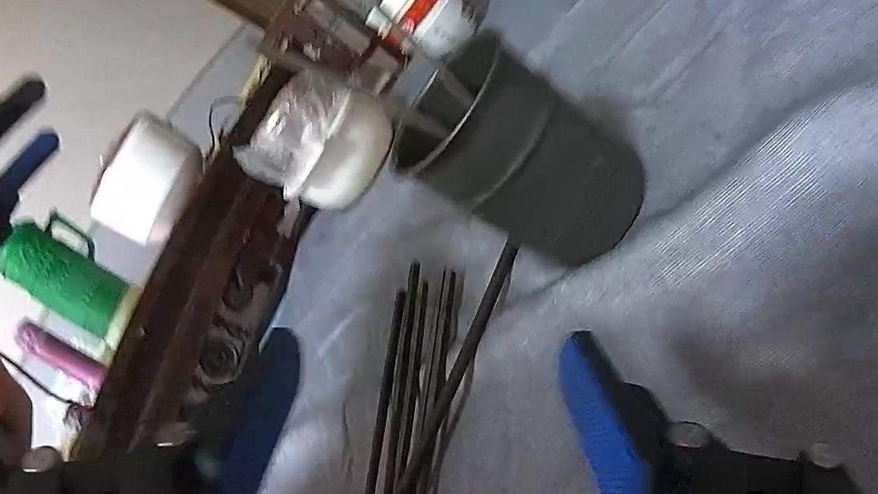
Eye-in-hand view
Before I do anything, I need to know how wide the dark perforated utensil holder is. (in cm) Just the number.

6.5

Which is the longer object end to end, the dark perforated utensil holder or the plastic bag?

plastic bag

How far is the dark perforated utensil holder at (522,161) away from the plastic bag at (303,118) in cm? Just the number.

44.3

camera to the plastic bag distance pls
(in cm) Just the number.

58.9

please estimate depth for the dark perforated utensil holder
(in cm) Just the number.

19.8

